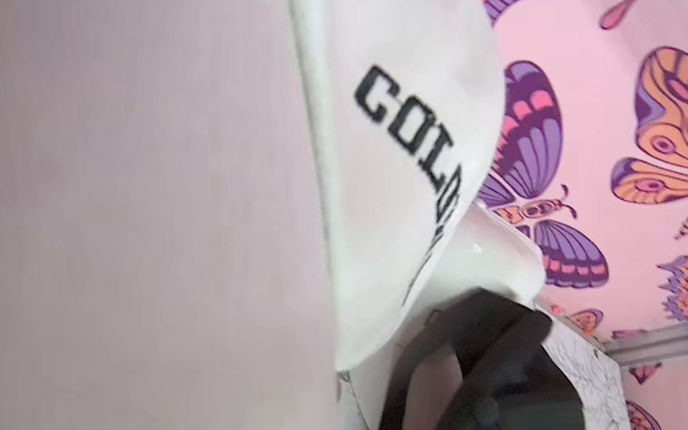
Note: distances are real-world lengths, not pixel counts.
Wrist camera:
Point [514, 66] lies at a distance from point [528, 89] of about 0.03 m.
In this image, the depth of point [495, 336] is roughly 0.36 m.
The scene depth at point [517, 251] is 0.41 m.
Of point [519, 421] and point [514, 66], nearest the camera position is point [519, 421].
Measured from the camera, point [528, 89] is 0.42 m away.
Of point [606, 75] and point [552, 225], the one farther from the camera is point [552, 225].
